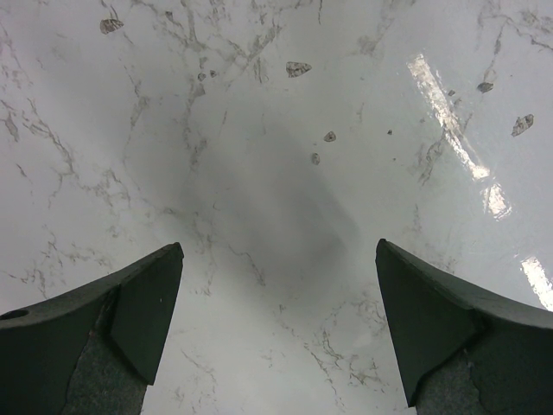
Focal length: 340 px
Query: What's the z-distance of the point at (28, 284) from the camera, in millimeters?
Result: 192 mm
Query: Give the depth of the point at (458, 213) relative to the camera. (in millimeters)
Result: 165 mm
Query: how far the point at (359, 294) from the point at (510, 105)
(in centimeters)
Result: 11.4 cm
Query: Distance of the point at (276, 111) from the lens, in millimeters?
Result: 156 mm
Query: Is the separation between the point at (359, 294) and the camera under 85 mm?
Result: no
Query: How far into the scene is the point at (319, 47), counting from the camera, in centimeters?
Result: 14.7 cm
